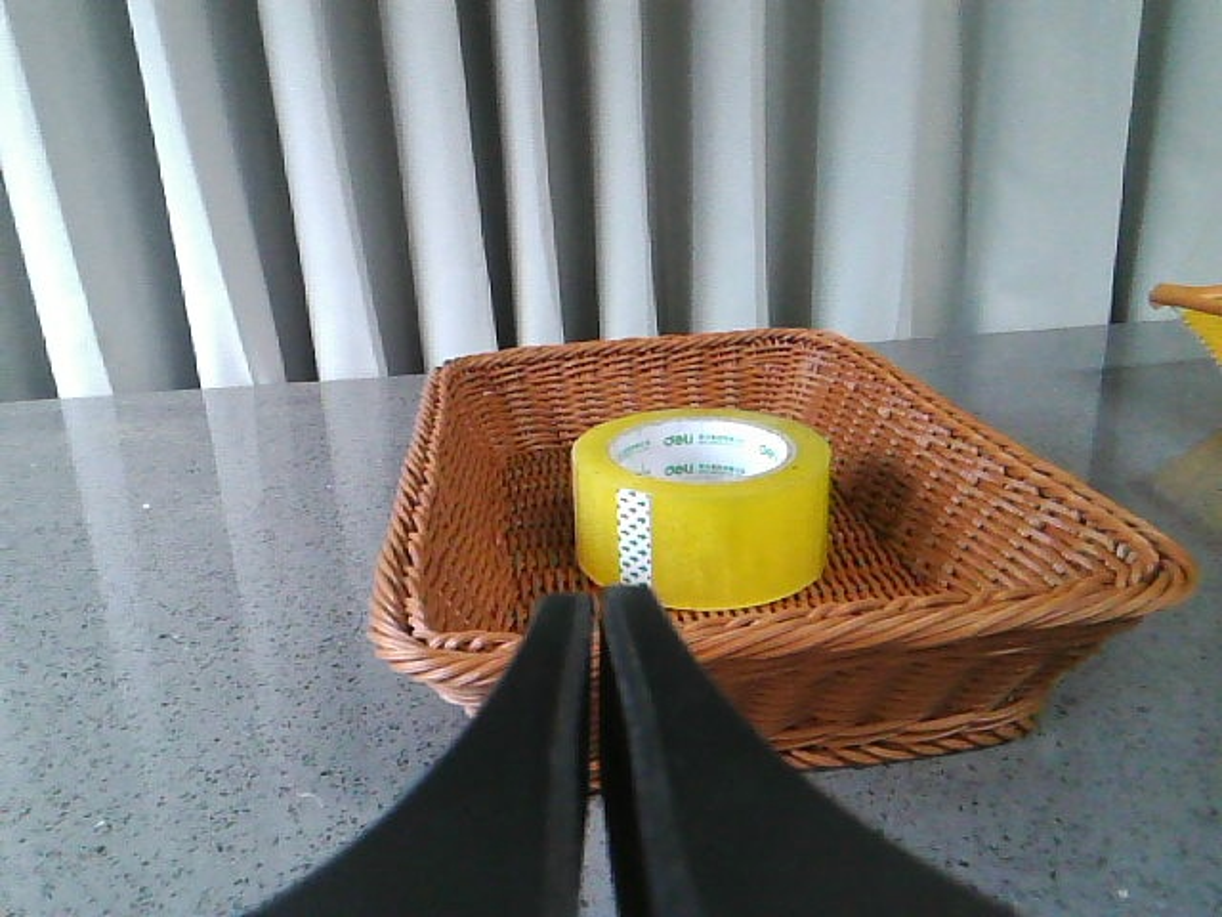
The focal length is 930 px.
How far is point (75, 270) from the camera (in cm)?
69.9
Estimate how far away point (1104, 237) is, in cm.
75.1
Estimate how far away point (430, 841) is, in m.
0.07
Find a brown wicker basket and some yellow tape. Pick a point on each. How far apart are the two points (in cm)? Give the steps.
Brown wicker basket: at (982, 572), depth ≈ 35.0 cm
Yellow tape: at (697, 501), depth ≈ 34.9 cm
Gap across the image ≈ 10.9 cm
Depth gap = 35.0 − 34.9 = 0.1 cm
Distance = √(gap across the image² + depth gap²) = √(10.9² + 0.1²) = 10.9 cm
